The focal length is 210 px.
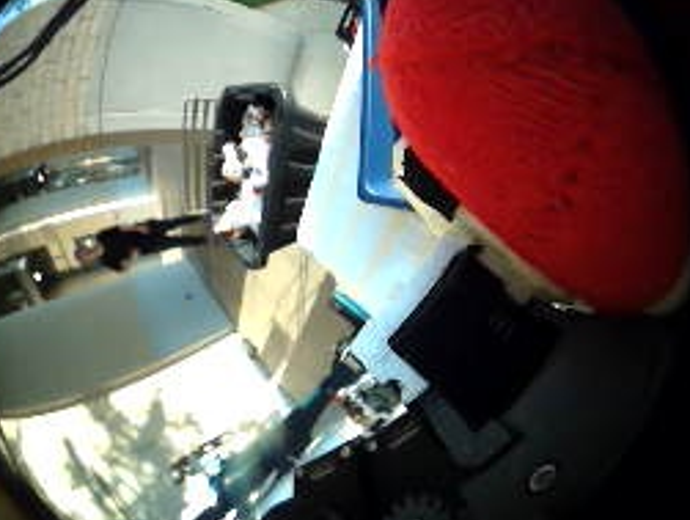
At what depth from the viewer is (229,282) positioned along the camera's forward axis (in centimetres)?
267.3

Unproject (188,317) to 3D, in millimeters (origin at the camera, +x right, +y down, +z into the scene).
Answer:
(-2431, 1016, 2735)

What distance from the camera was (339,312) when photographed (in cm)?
56.8

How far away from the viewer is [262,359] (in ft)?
9.242

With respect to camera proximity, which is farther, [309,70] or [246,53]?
[309,70]

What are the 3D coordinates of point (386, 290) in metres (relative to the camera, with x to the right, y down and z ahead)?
(0.076, 0.056, 0.388)

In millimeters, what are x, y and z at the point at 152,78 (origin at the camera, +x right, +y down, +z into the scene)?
(-916, -864, 483)

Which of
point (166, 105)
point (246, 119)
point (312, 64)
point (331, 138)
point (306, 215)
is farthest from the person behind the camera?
point (312, 64)

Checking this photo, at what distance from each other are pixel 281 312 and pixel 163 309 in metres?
2.264

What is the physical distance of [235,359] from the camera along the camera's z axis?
2757mm

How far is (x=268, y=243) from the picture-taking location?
22.18 inches

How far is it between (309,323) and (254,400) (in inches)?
69.75

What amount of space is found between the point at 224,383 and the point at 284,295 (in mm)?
1839

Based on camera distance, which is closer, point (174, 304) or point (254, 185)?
point (254, 185)

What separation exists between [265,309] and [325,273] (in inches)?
45.00

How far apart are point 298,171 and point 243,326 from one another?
9.758 feet

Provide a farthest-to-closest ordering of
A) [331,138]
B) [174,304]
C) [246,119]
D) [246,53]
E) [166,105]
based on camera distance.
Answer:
[174,304] → [246,53] → [166,105] → [246,119] → [331,138]

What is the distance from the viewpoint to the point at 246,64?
815 mm

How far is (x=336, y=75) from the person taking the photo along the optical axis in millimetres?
1010

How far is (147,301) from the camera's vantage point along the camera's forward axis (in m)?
2.449

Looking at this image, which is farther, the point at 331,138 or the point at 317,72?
the point at 317,72

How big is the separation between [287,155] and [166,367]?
3334 mm

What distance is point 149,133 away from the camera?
2.232 ft
